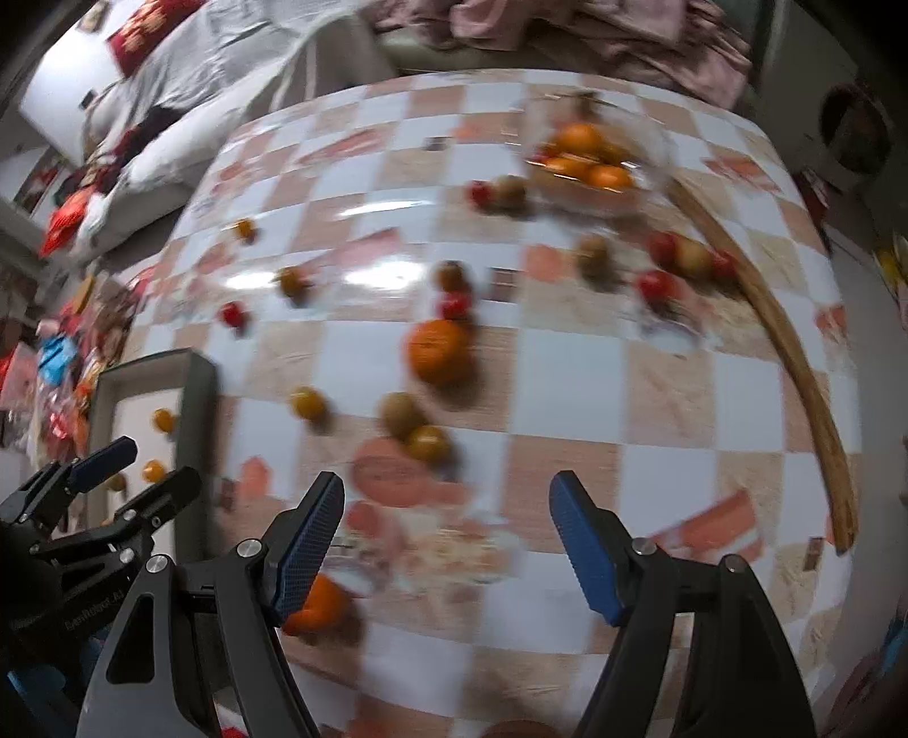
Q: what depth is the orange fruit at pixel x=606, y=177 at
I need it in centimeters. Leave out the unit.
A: 18.7
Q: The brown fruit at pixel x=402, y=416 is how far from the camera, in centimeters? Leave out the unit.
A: 18.3
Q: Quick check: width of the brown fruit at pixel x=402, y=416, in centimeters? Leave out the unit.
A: 2.1
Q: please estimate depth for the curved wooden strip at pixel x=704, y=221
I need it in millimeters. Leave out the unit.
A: 189
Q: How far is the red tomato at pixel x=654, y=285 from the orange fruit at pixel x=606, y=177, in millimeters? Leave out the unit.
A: 82
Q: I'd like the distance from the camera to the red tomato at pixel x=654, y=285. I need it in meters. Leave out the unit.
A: 0.178
